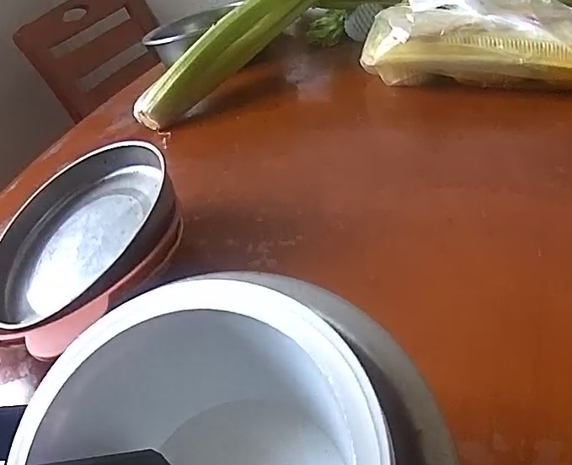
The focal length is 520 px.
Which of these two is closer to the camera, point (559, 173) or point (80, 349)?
point (80, 349)

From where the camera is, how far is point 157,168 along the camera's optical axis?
1.012ft

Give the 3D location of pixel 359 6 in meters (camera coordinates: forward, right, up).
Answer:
(0.564, 0.076, 0.272)

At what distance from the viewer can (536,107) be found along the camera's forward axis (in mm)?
385

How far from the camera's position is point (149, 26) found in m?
1.337

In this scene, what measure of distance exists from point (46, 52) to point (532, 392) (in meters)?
1.205

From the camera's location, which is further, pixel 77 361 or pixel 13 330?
pixel 13 330

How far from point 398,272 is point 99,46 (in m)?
1.196

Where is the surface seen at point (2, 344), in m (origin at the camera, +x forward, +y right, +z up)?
(0.235, -0.148, -0.047)

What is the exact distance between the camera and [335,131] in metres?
0.399

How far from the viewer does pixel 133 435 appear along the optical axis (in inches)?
5.77

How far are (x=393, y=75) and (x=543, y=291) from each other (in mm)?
281

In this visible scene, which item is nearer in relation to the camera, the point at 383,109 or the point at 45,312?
the point at 45,312

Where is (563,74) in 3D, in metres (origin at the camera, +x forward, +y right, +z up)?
(0.383, 0.223, 0.151)

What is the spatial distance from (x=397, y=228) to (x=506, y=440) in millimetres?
140

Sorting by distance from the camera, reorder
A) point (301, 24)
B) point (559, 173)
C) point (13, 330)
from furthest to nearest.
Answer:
point (301, 24)
point (559, 173)
point (13, 330)

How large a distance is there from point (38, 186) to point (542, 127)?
456 millimetres

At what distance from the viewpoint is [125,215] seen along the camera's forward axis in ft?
1.008

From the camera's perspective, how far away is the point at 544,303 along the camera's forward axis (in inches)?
8.49

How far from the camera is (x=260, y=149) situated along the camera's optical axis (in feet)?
1.312

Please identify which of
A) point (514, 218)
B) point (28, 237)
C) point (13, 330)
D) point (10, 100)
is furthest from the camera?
point (10, 100)

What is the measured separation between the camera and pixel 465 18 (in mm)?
420

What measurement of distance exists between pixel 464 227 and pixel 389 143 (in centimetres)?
11.4
